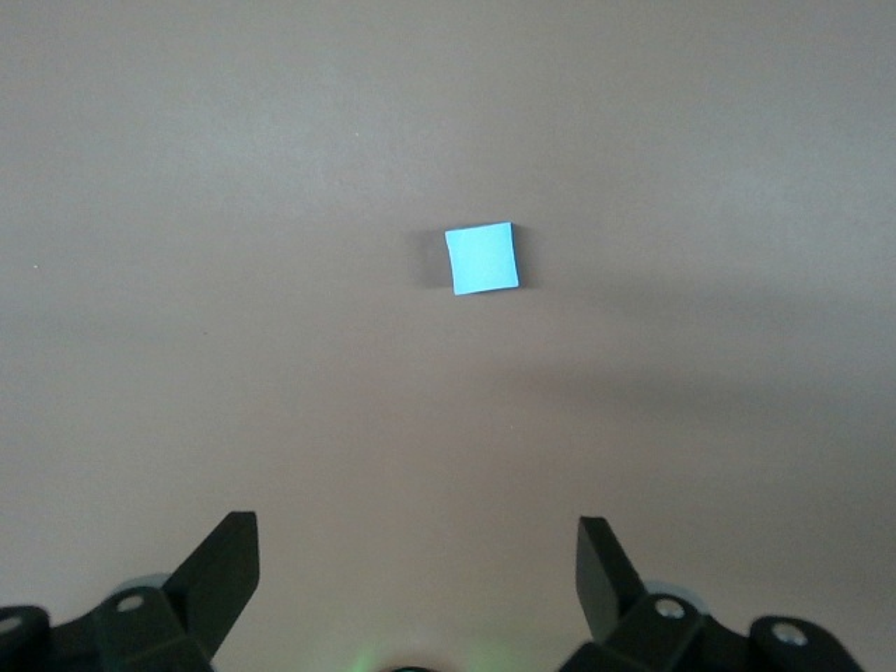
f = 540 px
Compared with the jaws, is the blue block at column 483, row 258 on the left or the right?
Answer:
right
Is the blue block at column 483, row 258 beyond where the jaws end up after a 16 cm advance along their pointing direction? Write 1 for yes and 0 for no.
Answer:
1
